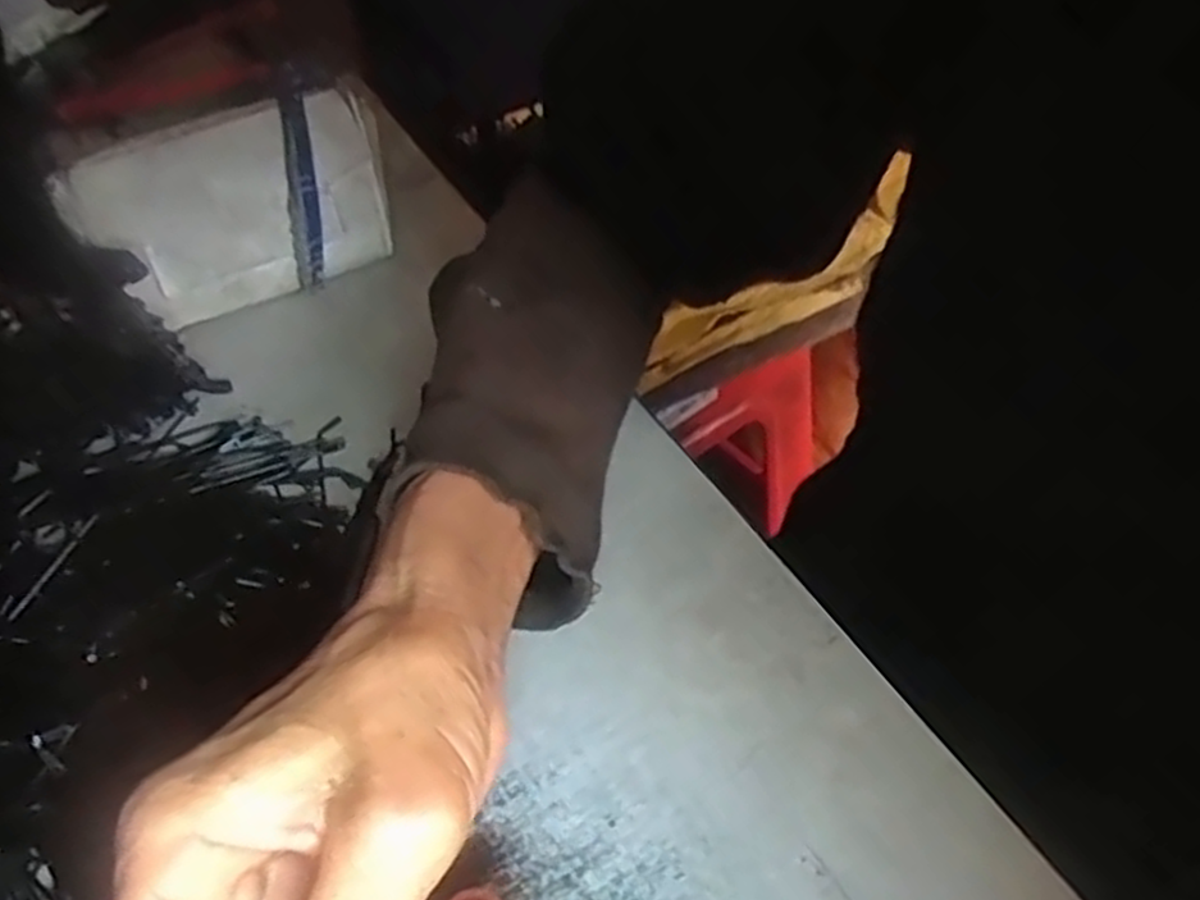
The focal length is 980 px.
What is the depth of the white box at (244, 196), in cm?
40.5
